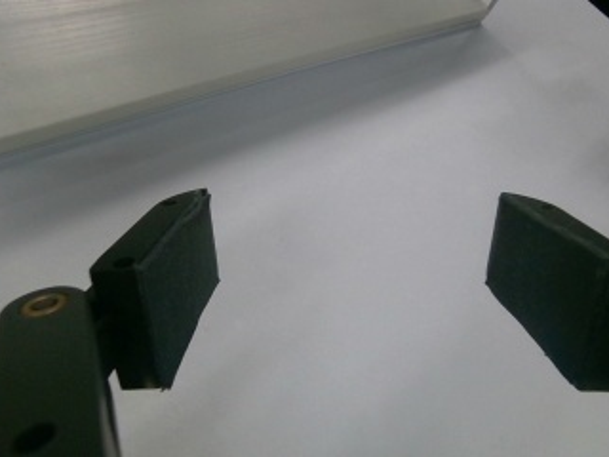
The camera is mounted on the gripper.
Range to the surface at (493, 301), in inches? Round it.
9
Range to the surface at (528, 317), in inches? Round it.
4
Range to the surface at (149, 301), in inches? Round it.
3
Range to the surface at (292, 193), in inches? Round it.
9
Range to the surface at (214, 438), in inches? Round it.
6
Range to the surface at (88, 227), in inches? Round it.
7
